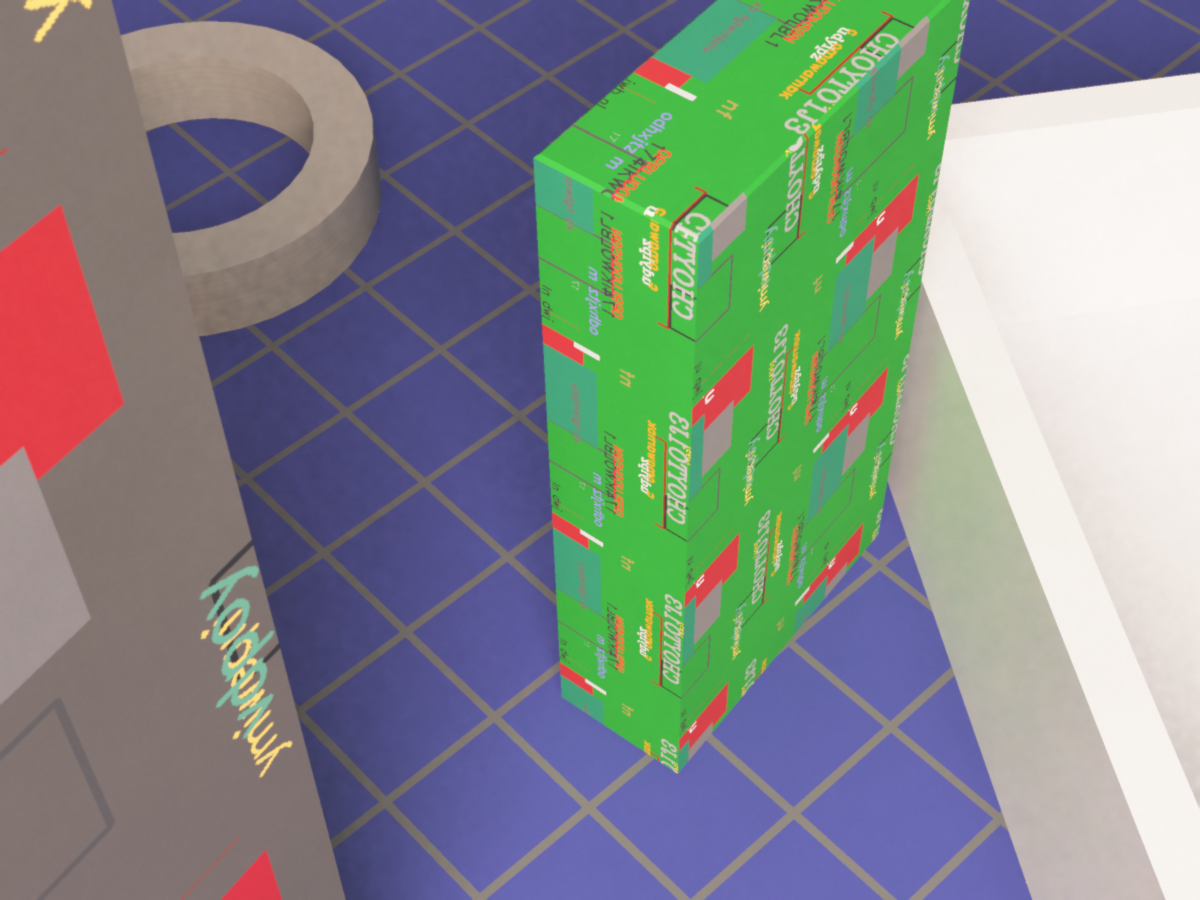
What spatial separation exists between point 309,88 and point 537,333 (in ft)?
0.35

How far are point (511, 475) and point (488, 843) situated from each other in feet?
0.35

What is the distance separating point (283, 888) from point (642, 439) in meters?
0.11

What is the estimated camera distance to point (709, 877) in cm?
42.5

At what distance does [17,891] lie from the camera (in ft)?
0.77

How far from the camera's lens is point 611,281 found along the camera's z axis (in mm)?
330

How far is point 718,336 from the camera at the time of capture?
33.3 centimetres

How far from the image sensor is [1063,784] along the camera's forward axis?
38.8cm

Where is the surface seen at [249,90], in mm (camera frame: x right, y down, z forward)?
(-107, -110, 578)

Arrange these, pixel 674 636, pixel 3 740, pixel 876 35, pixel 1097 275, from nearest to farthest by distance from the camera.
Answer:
pixel 3 740 < pixel 876 35 < pixel 674 636 < pixel 1097 275

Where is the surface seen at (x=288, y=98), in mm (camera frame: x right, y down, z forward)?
(-94, -106, 569)

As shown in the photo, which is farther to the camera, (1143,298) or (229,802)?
(1143,298)

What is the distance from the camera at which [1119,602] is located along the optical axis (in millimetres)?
467

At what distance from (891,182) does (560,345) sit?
0.239 feet

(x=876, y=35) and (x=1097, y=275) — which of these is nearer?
(x=876, y=35)

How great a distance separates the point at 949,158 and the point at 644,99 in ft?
0.54

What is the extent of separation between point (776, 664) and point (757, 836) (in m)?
0.05

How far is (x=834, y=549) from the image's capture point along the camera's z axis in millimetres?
458

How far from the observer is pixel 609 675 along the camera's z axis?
1.413ft

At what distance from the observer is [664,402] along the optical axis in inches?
13.53

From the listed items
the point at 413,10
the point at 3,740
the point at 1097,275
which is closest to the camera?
the point at 3,740

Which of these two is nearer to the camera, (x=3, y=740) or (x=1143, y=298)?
(x=3, y=740)

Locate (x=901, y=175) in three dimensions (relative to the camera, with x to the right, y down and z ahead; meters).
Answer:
(0.059, -0.054, 0.370)
